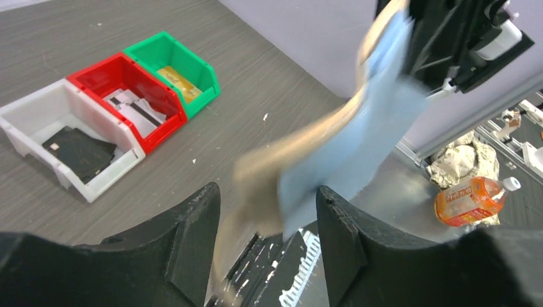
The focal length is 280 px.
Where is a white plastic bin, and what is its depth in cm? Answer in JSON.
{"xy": [57, 107], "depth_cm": 48.1}
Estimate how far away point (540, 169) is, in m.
1.10
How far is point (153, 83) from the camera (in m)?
0.54
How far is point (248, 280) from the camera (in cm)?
49.7
